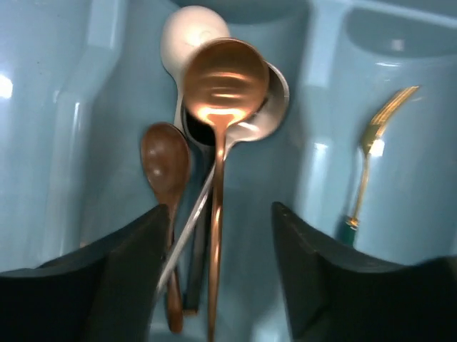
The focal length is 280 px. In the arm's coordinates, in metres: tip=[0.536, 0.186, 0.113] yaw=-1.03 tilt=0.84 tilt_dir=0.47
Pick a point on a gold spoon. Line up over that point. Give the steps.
Gold spoon: at (226, 75)
Where the gripper would land: (218, 201)
Offset right in the image ~ 0.005 m
Offset up in the image ~ 0.074 m
Image right, in the arm's axes = (cos(yaw), sin(yaw)) = (cos(-1.03), sin(-1.03)) = (0.515, -0.857)
Image up, in the arm's axes = (-sin(yaw), cos(yaw)) = (0.857, 0.515)
Move = offset right * image right + offset up * image up = 0.005 * (0.515, -0.857) + 0.074 * (0.857, 0.515) = (0.066, 0.034) m
New position = tip + move = (0.536, 0.186) + (0.066, 0.034) = (0.602, 0.220) m
Length of the move = sqrt(0.066**2 + 0.034**2) = 0.074 m
Lined up already (within 0.02 m)? 0.074 >= 0.02, so no
